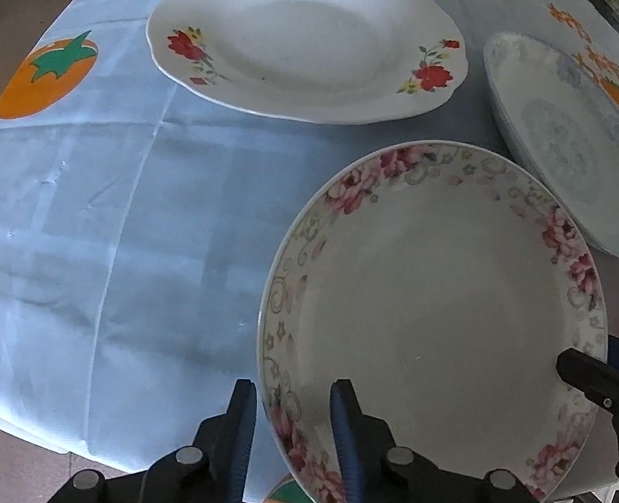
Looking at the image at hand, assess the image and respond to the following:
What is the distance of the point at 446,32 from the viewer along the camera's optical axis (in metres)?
0.170

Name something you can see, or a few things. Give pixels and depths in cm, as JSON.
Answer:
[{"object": "pink plate", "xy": [431, 319], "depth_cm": 14.6}, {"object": "red-flower plate", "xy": [302, 31], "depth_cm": 18.6}]

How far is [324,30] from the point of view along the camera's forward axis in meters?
0.189

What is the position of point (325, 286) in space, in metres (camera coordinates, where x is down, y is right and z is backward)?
(0.014, 0.007, -0.138)

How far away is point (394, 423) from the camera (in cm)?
13.0

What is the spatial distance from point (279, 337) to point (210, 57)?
0.149 m

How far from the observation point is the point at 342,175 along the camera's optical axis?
12.7 centimetres

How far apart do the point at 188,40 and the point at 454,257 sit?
178mm

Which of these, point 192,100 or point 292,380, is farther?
point 192,100

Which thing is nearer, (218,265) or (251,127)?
(218,265)

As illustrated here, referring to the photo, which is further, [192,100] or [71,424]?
[192,100]

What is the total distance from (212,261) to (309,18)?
0.172m

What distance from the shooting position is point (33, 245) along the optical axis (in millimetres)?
135

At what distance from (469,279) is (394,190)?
56 millimetres

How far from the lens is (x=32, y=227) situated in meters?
0.137

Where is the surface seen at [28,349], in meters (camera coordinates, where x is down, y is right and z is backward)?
(0.042, -0.135, -0.121)

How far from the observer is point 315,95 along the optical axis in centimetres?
16.9

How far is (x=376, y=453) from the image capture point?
75 mm
